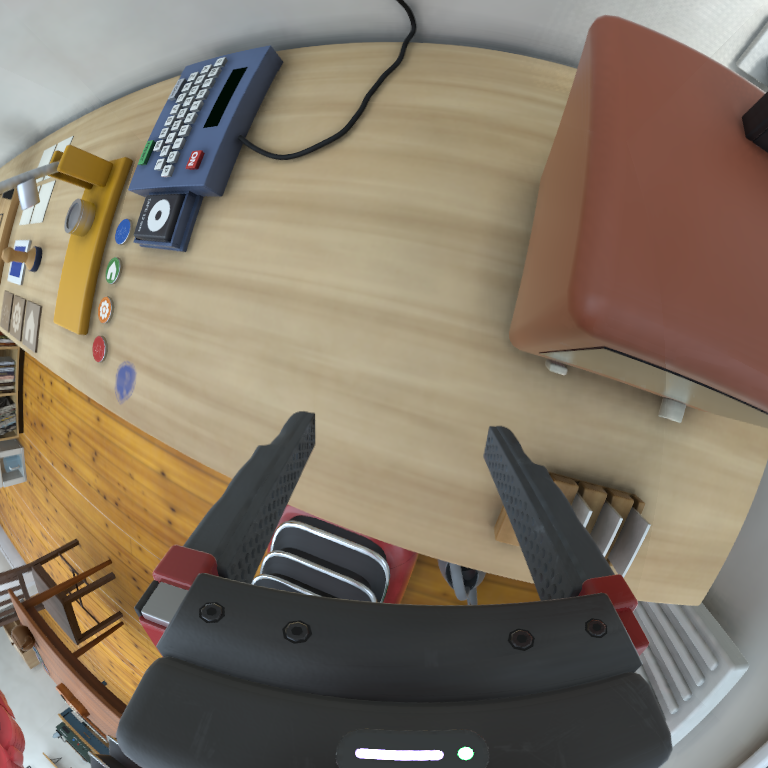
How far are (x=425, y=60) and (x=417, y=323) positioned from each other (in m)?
0.29

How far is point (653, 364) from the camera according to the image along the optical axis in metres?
0.10

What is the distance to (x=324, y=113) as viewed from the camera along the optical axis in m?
0.30

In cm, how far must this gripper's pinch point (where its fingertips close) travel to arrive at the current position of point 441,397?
13.1

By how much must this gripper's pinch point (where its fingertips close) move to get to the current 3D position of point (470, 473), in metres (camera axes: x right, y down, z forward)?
(0.064, 0.051, 0.123)

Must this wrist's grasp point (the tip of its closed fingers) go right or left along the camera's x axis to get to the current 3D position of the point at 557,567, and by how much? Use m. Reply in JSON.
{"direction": "right", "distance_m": 0.037}

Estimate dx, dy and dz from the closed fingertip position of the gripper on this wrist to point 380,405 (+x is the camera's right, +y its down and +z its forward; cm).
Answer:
(-1.1, -0.6, 13.7)

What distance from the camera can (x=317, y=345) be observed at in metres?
0.31

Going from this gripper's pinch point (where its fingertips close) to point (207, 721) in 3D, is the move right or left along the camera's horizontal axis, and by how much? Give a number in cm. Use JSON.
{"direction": "left", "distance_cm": 3.1}

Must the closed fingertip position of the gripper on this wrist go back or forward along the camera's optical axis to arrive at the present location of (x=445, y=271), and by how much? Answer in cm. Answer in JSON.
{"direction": "forward", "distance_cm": 11.6}

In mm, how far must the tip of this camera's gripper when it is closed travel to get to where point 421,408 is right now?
131

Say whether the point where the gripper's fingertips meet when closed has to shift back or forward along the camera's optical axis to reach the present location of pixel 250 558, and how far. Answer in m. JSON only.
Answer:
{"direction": "back", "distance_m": 0.084}

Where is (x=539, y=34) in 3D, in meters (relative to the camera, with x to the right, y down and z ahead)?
(0.160, -0.360, 0.218)

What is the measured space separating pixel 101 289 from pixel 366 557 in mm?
841

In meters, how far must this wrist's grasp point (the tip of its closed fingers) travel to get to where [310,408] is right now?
0.17

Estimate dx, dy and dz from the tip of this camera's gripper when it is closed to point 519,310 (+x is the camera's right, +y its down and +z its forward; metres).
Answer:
(0.083, -0.074, 0.059)

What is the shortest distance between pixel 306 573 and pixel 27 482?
3.03m

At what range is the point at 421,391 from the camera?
0.29 m

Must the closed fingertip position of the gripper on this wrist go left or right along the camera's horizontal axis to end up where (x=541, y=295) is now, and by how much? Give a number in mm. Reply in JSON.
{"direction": "right", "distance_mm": 63}

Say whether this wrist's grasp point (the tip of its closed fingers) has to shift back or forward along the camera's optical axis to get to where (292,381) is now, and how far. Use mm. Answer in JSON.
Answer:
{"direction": "forward", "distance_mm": 155}
